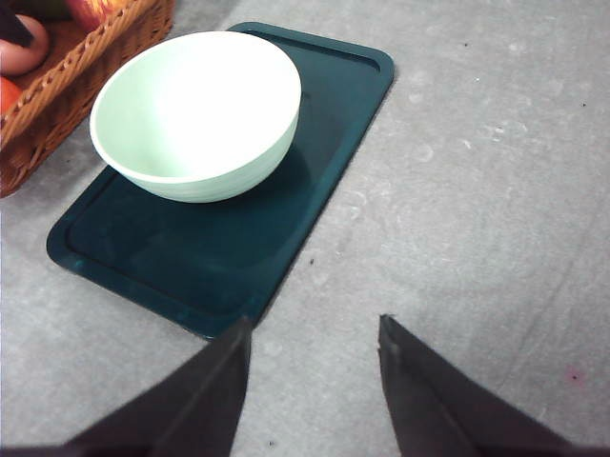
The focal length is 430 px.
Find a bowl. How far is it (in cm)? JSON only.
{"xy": [195, 118], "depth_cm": 32.1}
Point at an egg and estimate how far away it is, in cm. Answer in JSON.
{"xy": [17, 59], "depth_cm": 37.3}
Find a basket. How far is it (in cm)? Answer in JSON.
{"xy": [58, 97], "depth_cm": 30.9}
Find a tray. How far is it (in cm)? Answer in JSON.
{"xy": [204, 264], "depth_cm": 27.8}
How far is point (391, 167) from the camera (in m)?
0.311
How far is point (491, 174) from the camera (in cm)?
30.1
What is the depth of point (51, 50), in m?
0.403
